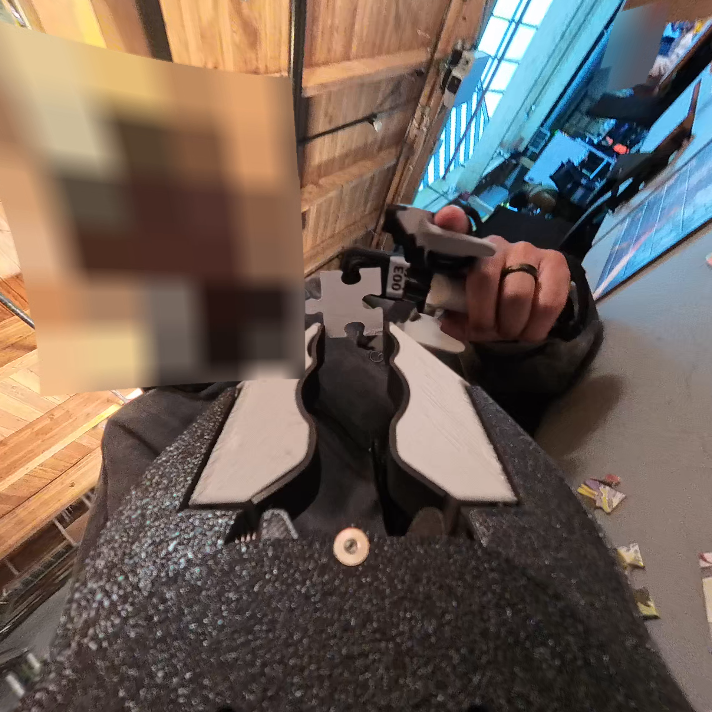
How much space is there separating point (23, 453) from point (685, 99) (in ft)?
16.603

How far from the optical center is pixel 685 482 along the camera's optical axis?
140 mm

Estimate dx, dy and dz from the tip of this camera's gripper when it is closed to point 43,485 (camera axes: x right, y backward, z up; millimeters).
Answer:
(-3691, -3378, -1547)

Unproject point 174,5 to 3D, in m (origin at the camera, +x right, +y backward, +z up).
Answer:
(-1.174, -1.932, 2.265)

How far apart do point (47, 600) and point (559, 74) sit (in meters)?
10.195

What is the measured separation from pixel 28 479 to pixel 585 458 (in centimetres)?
506.9

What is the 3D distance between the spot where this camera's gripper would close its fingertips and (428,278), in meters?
0.115

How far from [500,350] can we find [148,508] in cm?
30.7

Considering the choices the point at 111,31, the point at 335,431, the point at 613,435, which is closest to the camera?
the point at 613,435

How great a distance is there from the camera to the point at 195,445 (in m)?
0.074

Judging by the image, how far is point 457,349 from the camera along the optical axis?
191 mm

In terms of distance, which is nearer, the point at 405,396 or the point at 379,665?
the point at 379,665

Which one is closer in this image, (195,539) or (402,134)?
(195,539)

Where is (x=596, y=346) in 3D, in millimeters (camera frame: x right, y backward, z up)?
(251, -312, 9)

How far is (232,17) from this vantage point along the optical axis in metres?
2.213

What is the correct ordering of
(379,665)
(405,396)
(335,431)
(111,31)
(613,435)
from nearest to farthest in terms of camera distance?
(379,665), (405,396), (613,435), (335,431), (111,31)

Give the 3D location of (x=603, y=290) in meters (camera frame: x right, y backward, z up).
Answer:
(0.325, -0.391, 0.086)

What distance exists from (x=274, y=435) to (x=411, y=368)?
49 mm

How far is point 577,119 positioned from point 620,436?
6161 millimetres

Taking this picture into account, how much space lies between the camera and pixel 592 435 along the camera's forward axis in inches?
8.52

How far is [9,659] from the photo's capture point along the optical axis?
357.6cm

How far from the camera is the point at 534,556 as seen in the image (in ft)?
0.176

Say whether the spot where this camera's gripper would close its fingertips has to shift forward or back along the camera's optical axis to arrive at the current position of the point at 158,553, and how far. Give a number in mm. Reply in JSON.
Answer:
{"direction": "back", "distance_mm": 98}

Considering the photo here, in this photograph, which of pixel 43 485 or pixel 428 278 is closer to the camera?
pixel 428 278

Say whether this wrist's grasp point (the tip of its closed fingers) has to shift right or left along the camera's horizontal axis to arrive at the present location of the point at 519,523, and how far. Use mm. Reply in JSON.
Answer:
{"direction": "right", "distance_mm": 33}

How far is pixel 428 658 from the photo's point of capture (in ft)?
0.131

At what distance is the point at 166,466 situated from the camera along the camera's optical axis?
2.72 inches
